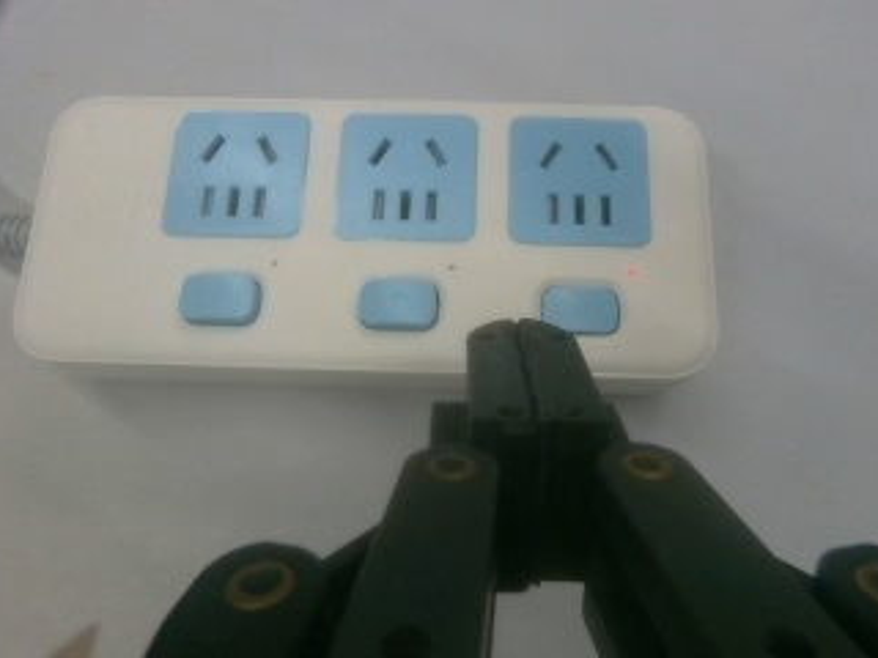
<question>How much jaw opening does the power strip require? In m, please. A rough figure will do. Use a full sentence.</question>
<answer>The real width of the power strip is roughly 0.07 m.</answer>
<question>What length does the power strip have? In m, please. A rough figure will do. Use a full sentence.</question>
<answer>The estimate for the length of the power strip is 0.16 m.</answer>
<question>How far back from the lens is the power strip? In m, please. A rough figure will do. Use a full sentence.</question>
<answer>Relative to the camera, the power strip sits at a depth of 0.14 m.</answer>
